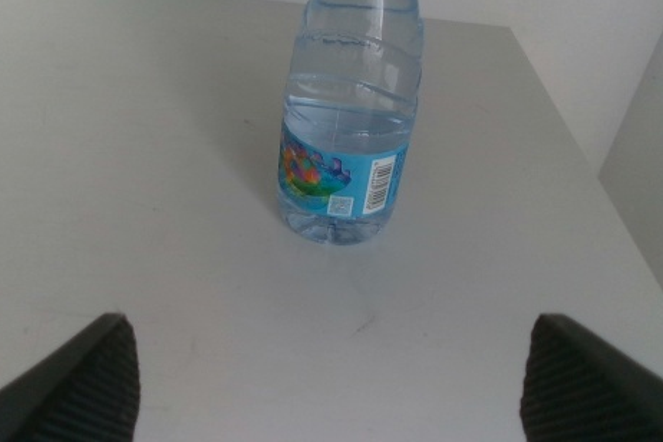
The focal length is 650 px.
What is the depth gap between the gripper fingertips and the bottle, along the approach direction only? Report lengths in cm. 18.3 cm
The bottle: how far above or below the gripper axis, as the wrist camera sees it? Report lengths in cm. Up 2.4 cm
Should you shift left or right to be lined up with the bottle? Right
